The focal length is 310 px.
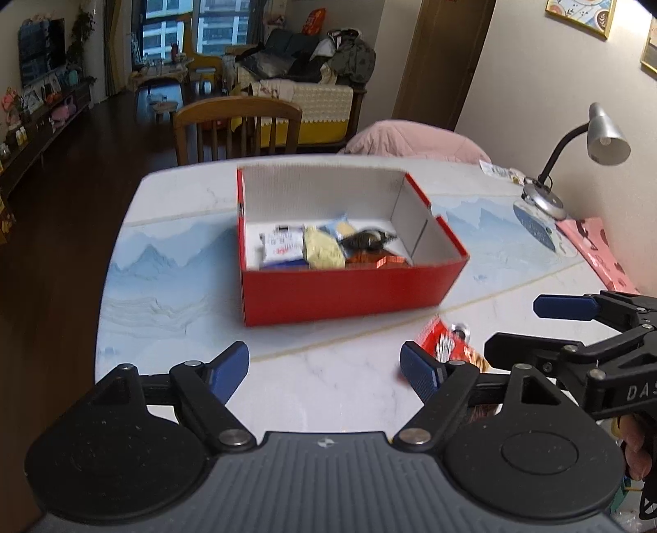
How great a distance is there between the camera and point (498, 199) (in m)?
0.74

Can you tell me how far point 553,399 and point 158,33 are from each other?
5218 millimetres

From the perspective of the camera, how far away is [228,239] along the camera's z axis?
462 millimetres

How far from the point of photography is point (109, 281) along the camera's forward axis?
0.37m

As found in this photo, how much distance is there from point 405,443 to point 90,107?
4.74 m

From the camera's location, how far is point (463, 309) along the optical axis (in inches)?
17.33

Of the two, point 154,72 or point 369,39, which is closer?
point 369,39

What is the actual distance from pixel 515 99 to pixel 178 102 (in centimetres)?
325.2

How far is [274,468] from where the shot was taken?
0.05 m

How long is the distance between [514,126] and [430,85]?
1.48 metres

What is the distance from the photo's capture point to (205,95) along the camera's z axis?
3190 millimetres

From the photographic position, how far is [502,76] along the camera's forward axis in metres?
0.95

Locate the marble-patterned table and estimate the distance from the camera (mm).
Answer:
(172,295), 375 mm

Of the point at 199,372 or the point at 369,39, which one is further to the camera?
the point at 369,39

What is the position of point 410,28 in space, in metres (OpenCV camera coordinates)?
(0.624, -1.795, 1.652)

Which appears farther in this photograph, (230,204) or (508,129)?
(508,129)

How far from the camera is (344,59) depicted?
176.0 cm

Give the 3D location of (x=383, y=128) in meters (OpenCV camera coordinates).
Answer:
(0.190, -0.472, 0.915)
